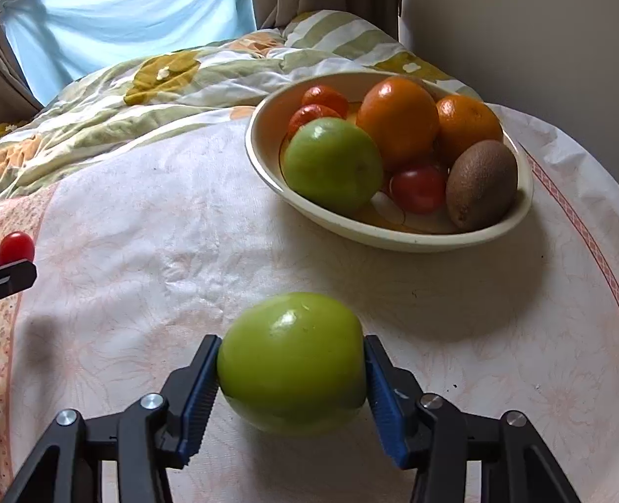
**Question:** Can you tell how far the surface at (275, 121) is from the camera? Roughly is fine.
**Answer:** 21 cm

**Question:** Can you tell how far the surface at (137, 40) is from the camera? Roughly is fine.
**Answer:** 95 cm

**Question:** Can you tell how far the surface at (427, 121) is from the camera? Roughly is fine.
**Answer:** 16 cm

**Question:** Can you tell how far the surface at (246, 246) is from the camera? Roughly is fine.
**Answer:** 17 cm

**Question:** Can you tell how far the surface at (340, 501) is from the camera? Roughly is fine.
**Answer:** 10 cm

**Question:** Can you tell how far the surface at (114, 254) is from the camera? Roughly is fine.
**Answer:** 17 cm

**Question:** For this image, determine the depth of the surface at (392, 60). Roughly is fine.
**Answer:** 72 cm

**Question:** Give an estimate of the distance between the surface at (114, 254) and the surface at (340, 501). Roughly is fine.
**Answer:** 20 cm

